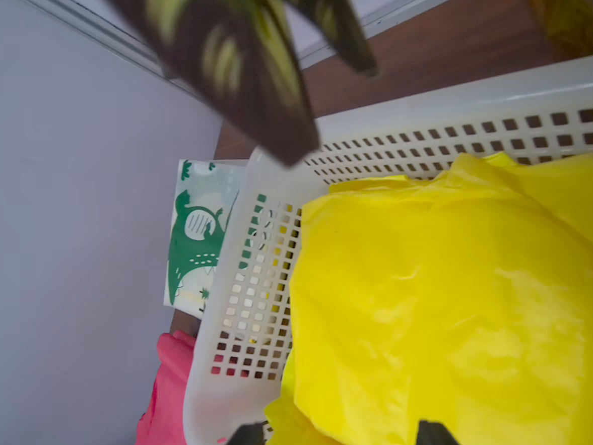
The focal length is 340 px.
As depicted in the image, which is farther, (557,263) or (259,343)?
(259,343)

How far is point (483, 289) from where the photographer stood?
0.596 feet

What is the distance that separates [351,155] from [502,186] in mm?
107

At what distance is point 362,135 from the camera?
0.226m

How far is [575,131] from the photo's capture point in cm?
14.6

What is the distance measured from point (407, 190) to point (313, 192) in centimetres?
12.7

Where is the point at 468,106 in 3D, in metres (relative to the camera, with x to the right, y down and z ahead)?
(0.085, -0.052, 0.164)

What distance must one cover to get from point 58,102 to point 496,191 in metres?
0.690

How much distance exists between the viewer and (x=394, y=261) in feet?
0.755

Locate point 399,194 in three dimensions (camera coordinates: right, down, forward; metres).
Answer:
(0.073, -0.018, 0.233)

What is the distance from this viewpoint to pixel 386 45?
391 millimetres

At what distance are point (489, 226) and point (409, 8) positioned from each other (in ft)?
0.952

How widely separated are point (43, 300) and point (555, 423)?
715mm

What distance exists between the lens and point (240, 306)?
0.324 m

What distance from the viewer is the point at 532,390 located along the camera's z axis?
0.155 m

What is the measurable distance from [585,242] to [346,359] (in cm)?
15.8

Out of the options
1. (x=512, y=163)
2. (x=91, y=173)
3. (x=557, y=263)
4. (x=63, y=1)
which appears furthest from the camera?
(x=91, y=173)

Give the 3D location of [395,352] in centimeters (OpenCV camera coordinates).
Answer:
(6.7, 8.1, 21.6)

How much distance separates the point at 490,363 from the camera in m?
0.171

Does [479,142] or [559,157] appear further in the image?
[479,142]

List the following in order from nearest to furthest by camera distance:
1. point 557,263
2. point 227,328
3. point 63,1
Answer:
point 557,263 → point 227,328 → point 63,1

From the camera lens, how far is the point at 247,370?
0.330 m

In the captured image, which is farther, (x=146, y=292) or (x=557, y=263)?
(x=146, y=292)
